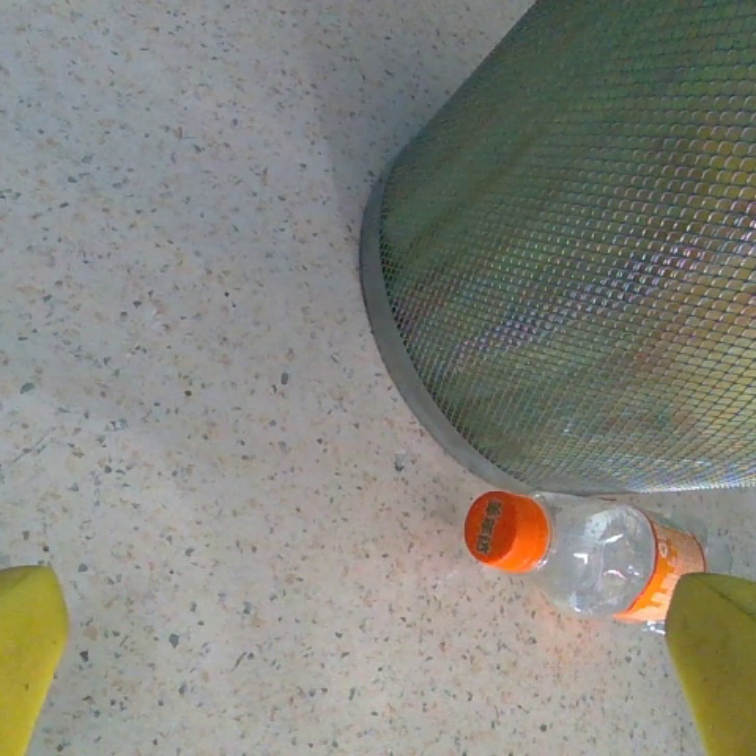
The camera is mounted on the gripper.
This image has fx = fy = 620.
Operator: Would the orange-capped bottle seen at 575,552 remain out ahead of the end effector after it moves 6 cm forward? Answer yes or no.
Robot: yes
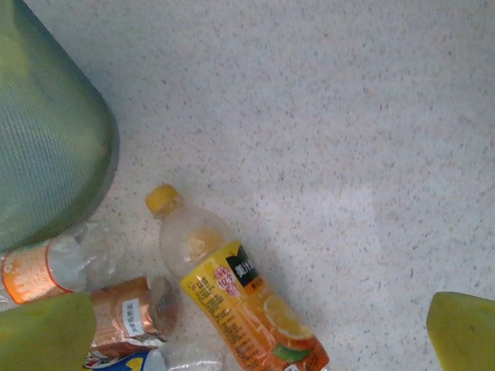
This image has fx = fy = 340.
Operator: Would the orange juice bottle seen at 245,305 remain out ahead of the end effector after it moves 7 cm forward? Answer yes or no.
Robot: yes
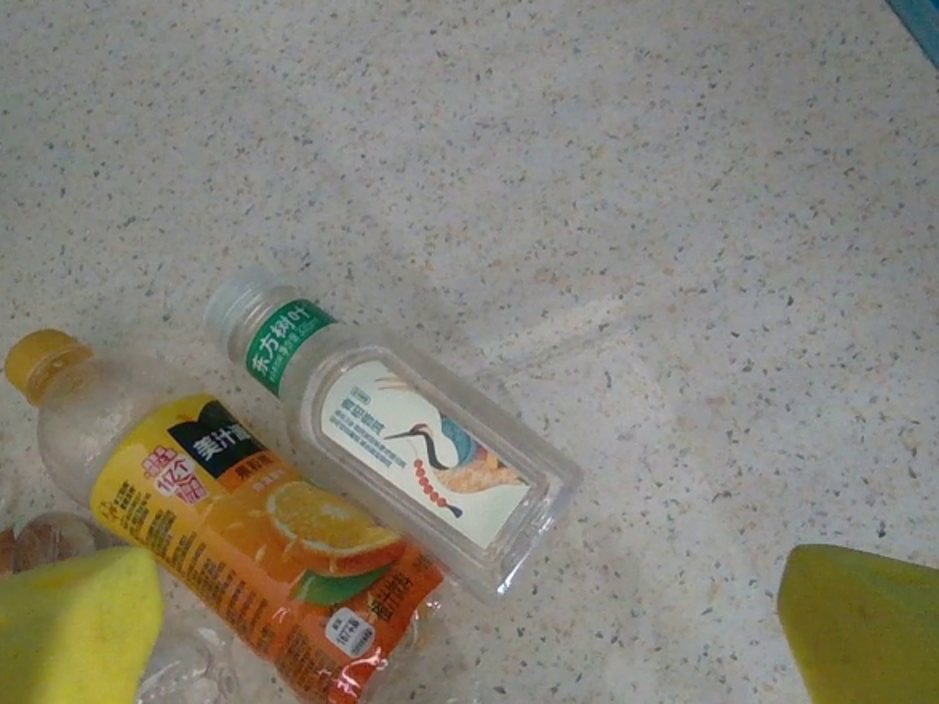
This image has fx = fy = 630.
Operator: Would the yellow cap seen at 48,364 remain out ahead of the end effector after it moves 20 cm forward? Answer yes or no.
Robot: no
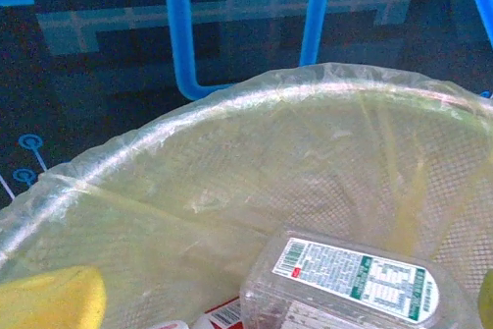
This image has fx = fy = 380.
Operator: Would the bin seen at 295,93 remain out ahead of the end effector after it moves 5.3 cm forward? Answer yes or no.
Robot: yes
